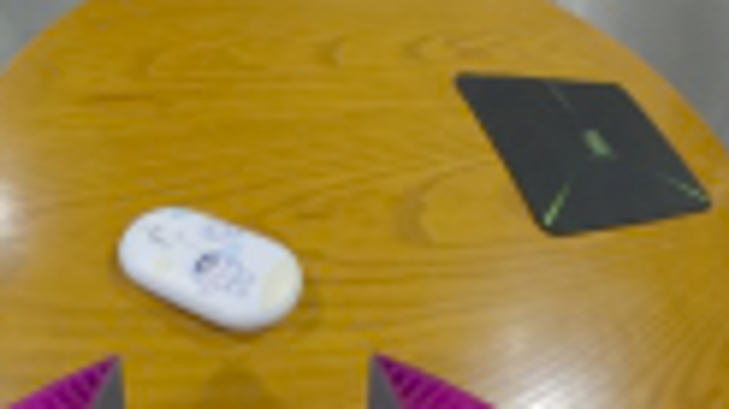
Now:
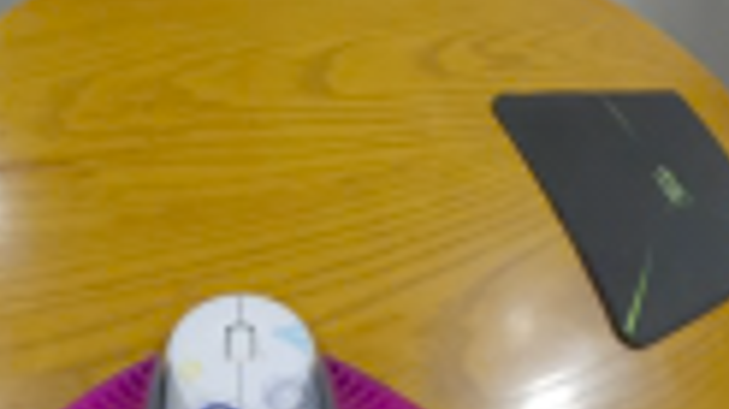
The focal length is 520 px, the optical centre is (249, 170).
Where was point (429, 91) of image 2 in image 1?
[408, 69]
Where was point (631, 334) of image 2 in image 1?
[549, 226]
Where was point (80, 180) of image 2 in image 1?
[161, 106]
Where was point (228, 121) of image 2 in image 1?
[264, 78]
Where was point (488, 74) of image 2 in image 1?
[456, 60]
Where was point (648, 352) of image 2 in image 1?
[565, 240]
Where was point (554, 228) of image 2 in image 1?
[491, 155]
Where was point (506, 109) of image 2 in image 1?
[464, 82]
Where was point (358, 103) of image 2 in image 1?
[355, 72]
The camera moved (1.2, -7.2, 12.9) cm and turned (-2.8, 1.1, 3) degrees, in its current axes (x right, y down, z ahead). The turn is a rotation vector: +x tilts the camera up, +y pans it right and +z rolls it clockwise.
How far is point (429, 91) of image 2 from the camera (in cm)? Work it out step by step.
In image 1: (408, 69)
Lens distortion: too large to triangulate
Depth ≈ 33.6 cm
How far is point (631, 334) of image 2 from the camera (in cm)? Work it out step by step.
In image 1: (549, 226)
Lens distortion: too large to triangulate
Depth ≈ 20.4 cm
